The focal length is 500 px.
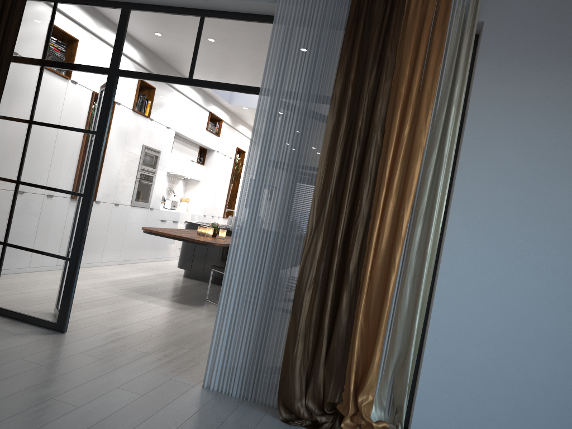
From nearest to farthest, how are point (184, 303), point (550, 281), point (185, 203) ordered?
point (550, 281), point (184, 303), point (185, 203)

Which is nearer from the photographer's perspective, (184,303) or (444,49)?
(444,49)

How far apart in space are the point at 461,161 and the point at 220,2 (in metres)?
2.08

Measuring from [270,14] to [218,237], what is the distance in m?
3.80

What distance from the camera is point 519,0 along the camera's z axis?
313cm

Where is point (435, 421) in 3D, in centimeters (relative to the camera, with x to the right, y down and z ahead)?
(92, 135, 305)

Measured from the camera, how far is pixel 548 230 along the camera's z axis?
2.99 meters

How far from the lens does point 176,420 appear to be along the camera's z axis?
2.77 m

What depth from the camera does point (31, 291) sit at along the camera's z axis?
158 inches

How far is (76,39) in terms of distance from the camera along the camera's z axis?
4107mm

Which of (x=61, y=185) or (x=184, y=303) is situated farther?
(x=184, y=303)

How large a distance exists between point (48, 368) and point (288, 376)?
5.03ft

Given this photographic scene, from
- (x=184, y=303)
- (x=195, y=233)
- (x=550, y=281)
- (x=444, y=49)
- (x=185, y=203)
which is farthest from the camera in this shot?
(x=185, y=203)

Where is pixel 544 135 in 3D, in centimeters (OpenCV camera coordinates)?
(159, -40, 303)

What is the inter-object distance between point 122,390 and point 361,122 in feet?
7.32

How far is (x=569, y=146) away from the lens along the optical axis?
3.00 metres

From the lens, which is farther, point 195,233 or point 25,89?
point 195,233

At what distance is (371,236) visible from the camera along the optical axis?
10.1ft

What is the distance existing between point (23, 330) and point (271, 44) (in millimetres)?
2851

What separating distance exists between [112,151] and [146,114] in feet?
3.31

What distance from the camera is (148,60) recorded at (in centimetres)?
394

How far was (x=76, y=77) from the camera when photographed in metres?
4.08

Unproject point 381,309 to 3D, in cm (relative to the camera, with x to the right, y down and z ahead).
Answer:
(59, 67, 304)
